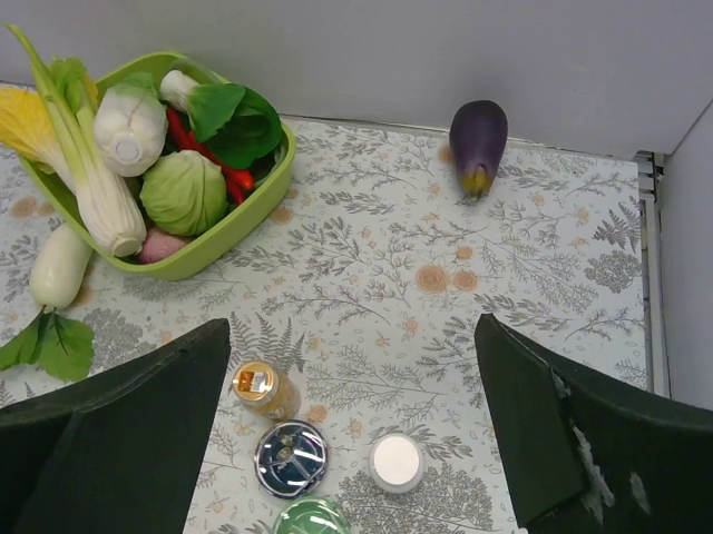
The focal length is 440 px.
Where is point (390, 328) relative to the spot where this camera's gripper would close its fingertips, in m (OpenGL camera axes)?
(0.041, -0.047, -0.363)

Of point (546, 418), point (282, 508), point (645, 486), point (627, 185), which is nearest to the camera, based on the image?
point (645, 486)

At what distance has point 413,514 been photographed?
42.2 centimetres

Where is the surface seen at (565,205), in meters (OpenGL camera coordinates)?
(0.274, 0.088, -0.572)

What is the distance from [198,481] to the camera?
451mm

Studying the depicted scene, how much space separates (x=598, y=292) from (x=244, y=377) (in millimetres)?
411

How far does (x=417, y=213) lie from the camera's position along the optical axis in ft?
1.919

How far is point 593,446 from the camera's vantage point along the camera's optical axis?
77mm

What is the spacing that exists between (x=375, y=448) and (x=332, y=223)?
0.310 meters

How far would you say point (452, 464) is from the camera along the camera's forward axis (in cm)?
44.0

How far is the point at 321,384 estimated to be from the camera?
0.489m

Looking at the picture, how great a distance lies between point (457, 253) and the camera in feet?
1.811

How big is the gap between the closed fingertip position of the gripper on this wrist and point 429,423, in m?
0.350

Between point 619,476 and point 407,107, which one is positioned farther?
point 407,107

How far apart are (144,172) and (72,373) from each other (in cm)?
25.1

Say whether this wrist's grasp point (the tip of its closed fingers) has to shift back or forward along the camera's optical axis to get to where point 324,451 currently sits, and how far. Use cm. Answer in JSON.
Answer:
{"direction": "forward", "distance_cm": 28.9}

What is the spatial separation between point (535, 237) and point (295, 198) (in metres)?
0.323

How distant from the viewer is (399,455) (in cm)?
36.8

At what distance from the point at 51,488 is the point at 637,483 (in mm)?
87

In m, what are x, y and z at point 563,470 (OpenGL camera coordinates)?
(0.042, -0.040, -0.088)

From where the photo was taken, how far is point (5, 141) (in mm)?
555

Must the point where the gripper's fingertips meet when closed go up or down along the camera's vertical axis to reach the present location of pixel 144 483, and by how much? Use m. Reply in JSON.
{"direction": "down", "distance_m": 0.025}

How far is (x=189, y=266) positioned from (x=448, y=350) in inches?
12.71

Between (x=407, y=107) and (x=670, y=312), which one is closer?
(x=670, y=312)

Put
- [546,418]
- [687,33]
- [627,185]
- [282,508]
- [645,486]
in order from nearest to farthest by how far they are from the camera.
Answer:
[645,486] → [546,418] → [282,508] → [687,33] → [627,185]

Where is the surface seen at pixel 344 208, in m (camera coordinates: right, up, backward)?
(-0.017, 0.086, -0.599)

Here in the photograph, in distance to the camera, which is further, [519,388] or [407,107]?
[407,107]
